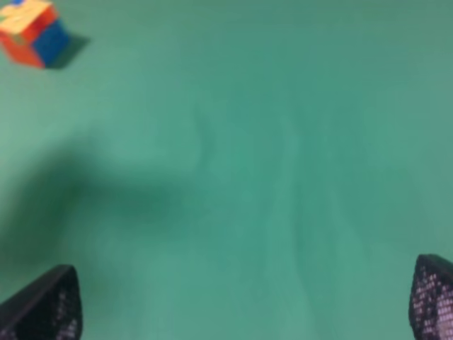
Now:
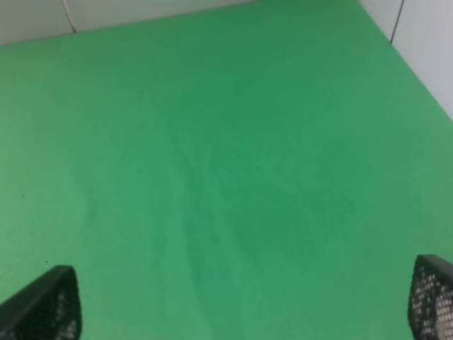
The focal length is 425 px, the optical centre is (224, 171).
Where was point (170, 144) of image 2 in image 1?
[296, 92]
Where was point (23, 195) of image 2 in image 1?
[149, 125]
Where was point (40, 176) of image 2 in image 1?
[165, 109]
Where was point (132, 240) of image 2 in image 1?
[245, 187]
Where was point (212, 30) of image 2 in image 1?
out of view
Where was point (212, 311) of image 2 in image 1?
[318, 274]
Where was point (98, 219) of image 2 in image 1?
[215, 160]
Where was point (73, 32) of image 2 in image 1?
out of view
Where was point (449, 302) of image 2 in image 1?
on the gripper
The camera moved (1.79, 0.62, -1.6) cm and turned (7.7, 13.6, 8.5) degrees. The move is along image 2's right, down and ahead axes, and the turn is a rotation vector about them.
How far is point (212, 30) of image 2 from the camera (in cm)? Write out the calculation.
In image 1: out of view, so can't triangulate
Estimated depth ≈ 58.7 cm
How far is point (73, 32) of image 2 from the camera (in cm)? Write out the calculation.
In image 1: out of view, so can't triangulate
Estimated depth ≈ 58.4 cm
